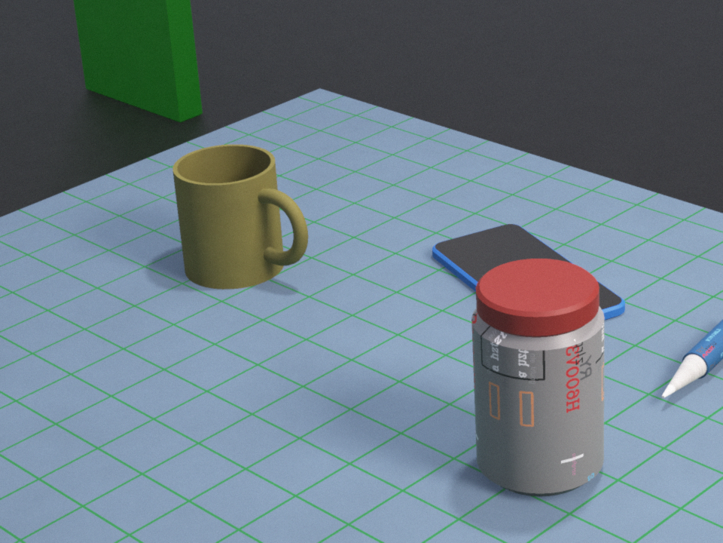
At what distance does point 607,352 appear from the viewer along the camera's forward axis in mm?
1067

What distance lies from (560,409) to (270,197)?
317mm

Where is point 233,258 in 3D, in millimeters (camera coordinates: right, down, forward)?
(-86, -9, 1164)

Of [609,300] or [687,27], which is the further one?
[687,27]

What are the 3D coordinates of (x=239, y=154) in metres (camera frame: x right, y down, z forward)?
(-0.085, -0.081, 1.201)

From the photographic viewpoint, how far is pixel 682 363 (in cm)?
102.3

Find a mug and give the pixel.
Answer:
(234, 217)

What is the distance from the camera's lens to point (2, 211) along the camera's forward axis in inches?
140.09

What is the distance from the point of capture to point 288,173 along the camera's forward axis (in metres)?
1.35

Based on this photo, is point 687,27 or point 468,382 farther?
point 687,27

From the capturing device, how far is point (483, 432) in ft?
3.05

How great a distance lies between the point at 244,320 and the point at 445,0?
357.8 cm

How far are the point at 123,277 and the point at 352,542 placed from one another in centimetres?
36.2

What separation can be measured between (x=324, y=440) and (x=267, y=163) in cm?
25.9

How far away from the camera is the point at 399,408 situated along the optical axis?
1.02m

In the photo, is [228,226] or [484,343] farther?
[228,226]

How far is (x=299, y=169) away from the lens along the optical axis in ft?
4.43

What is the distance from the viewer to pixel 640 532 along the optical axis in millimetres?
899
